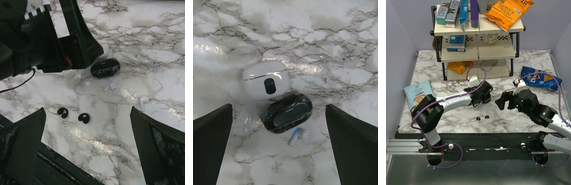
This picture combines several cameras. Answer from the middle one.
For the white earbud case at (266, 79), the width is 5.3cm.
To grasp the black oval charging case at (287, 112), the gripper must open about 3.7cm.
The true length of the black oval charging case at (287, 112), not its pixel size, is 6.5cm.
